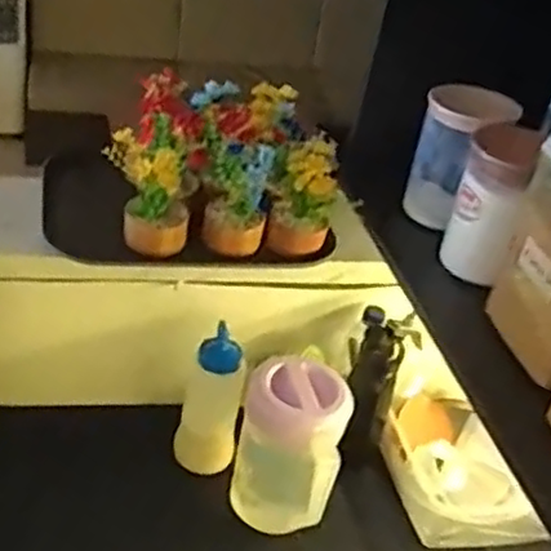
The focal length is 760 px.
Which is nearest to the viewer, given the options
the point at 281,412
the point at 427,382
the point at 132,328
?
the point at 281,412

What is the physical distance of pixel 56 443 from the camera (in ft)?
3.450

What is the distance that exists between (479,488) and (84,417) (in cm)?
59.4

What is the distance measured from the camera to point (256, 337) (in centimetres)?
111.3

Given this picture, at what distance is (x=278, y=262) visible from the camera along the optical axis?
103.3 centimetres

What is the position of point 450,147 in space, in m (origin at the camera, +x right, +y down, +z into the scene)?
(0.198, -0.146, 0.906)

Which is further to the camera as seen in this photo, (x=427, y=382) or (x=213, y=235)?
(x=427, y=382)

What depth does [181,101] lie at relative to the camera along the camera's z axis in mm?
1047

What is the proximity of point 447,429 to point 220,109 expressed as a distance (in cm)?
56.4

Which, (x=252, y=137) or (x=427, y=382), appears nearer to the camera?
(x=252, y=137)

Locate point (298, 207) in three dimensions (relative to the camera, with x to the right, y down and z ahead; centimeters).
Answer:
(2.8, -8.8, 99.8)

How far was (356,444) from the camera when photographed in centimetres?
117.1

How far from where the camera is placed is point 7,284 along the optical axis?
89.4cm

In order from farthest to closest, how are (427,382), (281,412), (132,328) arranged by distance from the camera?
1. (427,382)
2. (132,328)
3. (281,412)

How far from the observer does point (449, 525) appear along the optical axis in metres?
1.054

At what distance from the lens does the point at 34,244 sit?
981 millimetres

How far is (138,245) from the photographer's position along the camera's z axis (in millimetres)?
955

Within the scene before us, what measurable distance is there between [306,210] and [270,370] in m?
0.216

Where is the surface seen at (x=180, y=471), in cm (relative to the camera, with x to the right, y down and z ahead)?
(-13.5, 27.8, 105.8)

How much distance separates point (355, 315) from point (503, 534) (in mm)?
357

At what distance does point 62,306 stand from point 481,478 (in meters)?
0.672

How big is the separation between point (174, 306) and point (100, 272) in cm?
12.9

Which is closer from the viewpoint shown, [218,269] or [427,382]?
[218,269]
